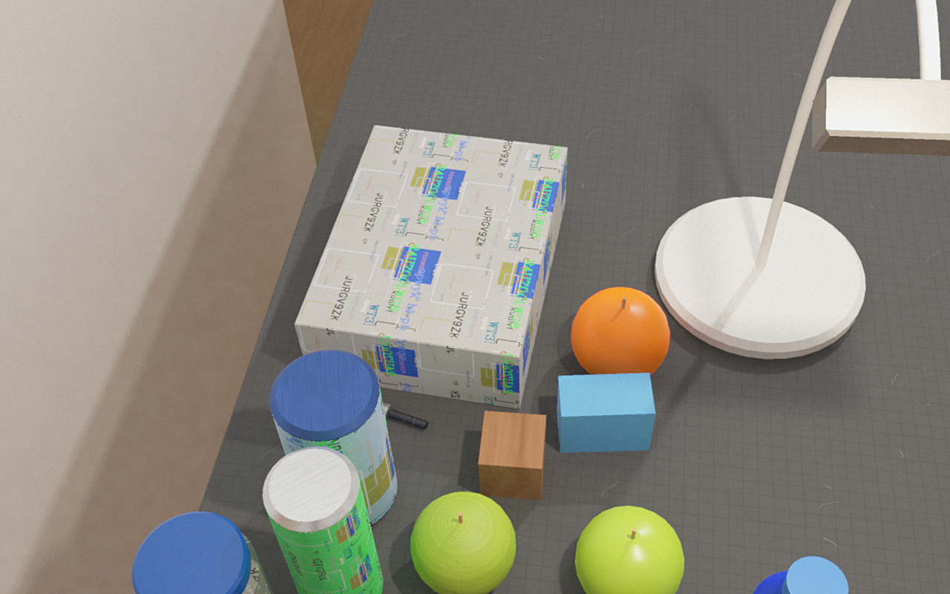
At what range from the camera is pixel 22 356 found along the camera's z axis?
1141mm

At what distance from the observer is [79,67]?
3.955ft

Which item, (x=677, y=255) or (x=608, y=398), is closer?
(x=608, y=398)

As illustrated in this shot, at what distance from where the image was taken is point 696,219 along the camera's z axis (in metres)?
0.859

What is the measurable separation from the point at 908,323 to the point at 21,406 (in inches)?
34.90

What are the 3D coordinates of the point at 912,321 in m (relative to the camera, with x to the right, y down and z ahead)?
(0.330, 0.019, 0.808)

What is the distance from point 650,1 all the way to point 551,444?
1.734 feet

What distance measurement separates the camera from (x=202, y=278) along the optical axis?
1.631 m

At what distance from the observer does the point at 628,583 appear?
2.063ft

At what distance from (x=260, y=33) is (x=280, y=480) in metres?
1.344

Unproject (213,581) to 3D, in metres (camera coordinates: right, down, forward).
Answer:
(-0.142, 0.154, 0.581)

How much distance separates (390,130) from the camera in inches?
34.33

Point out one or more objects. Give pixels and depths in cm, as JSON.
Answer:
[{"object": "box", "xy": [440, 263], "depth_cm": 77.8}, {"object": "block", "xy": [605, 413], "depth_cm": 71.1}]

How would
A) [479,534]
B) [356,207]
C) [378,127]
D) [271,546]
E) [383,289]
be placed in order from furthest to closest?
[378,127], [356,207], [383,289], [271,546], [479,534]

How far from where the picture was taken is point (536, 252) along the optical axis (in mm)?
782

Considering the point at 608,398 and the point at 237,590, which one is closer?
the point at 237,590

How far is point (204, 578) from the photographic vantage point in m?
0.583

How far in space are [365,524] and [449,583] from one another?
0.237 ft
